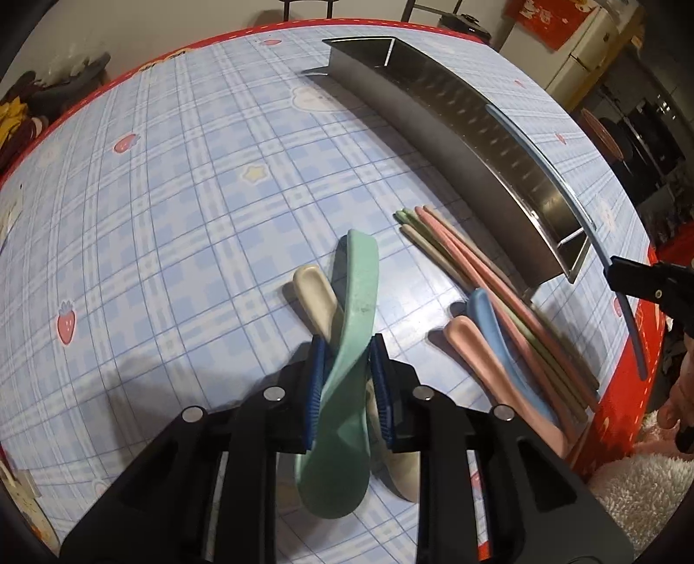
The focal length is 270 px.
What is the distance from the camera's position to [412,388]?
0.262 feet

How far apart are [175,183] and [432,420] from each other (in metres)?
0.193

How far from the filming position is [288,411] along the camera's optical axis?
0.072 m

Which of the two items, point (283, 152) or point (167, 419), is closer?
point (167, 419)

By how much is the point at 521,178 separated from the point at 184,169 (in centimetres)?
27.8

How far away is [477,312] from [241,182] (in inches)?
6.38

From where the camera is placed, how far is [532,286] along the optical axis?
16.0 cm

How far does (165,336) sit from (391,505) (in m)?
0.153

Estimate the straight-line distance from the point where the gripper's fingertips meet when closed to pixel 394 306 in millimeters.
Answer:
35

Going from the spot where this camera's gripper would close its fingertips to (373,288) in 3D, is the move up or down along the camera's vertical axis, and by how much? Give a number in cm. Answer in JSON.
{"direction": "up", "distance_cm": 3.0}

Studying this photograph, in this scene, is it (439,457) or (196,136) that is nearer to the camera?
(439,457)

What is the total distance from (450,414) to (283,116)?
218 mm

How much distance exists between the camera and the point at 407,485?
0.099 m

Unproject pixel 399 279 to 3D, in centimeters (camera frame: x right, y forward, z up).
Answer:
(2.9, 14.8, -0.1)

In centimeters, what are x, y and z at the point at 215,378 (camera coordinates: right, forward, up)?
(-6.6, 11.5, -5.0)

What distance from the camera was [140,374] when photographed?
0.106 meters

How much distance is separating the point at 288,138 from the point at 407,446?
194 millimetres

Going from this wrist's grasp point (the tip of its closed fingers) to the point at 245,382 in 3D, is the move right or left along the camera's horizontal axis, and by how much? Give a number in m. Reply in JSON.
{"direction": "left", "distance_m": 0.050}

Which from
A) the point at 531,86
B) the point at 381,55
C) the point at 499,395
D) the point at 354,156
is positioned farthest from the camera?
the point at 531,86

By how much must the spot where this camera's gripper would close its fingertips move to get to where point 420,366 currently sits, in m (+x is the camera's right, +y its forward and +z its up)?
(0.040, 0.003, -0.012)

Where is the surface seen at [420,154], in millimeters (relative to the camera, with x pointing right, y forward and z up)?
(57, 187, 96)

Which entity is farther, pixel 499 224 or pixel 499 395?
pixel 499 224

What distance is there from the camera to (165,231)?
13.5 centimetres

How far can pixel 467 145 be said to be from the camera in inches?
5.66

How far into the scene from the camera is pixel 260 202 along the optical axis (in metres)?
0.151

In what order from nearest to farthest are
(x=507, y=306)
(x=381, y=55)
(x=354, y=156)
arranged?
(x=507, y=306) → (x=354, y=156) → (x=381, y=55)

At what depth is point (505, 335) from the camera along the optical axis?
14.7 centimetres
